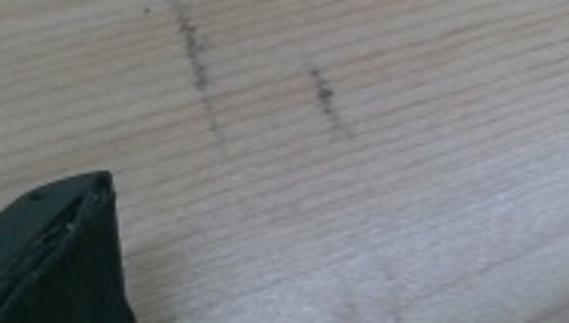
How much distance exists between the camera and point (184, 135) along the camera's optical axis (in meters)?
0.124

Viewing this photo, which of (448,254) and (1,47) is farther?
(1,47)

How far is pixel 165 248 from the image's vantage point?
0.116m

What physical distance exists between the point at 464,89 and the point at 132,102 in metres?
0.063

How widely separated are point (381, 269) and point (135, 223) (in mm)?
44

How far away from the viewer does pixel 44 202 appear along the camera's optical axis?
0.082 meters

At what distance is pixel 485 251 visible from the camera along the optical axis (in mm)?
113

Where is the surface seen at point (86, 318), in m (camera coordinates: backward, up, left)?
(-0.083, -0.019, 0.024)

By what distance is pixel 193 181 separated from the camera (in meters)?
0.120

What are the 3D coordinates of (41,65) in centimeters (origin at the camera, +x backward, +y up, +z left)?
(-13.1, 1.8, 4.6)

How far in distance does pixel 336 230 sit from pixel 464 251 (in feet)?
0.074

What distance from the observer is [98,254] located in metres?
0.087

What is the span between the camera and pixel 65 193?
8.4cm

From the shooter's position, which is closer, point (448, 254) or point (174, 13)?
point (448, 254)

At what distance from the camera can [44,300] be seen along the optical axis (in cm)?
7.4

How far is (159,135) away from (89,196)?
41 mm

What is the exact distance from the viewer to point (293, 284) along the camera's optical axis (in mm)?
112

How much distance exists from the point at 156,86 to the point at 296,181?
0.033 metres

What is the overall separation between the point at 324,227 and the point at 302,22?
4.3 centimetres

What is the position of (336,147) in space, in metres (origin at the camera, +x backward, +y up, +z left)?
(-0.122, 0.003, -0.010)
